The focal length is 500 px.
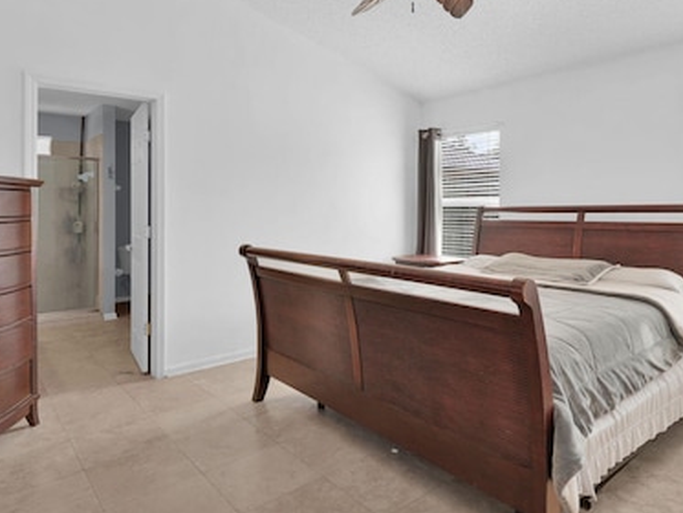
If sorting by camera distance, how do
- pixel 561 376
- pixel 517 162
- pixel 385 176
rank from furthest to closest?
1. pixel 385 176
2. pixel 517 162
3. pixel 561 376

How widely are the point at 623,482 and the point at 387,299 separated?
4.36ft

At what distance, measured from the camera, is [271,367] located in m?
3.23

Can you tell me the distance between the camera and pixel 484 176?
15.8 ft

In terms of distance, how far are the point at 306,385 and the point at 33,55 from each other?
8.70 ft

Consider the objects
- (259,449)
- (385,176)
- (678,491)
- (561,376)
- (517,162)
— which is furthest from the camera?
(385,176)

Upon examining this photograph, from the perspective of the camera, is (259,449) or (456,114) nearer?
(259,449)

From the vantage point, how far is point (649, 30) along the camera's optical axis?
10.3ft

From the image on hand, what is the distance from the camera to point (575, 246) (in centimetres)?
365

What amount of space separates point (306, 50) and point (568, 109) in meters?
2.34

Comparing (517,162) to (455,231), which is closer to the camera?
(517,162)

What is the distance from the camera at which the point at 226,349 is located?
4.15 meters

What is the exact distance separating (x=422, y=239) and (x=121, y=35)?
329cm

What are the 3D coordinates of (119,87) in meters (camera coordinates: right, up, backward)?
(-1.52, 1.18, -3.47)

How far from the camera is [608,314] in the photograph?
2.32 metres

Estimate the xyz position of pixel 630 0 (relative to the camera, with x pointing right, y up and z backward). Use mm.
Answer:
(1856, 1634, -2897)

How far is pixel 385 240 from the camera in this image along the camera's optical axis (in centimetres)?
524

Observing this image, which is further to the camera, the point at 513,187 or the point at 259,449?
the point at 513,187

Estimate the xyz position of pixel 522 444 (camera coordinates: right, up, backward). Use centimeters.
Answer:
(64, -64, -176)

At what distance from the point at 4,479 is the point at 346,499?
1566 mm

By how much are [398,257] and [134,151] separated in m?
2.60

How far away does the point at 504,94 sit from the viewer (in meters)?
4.45

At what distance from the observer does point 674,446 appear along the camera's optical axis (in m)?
2.54
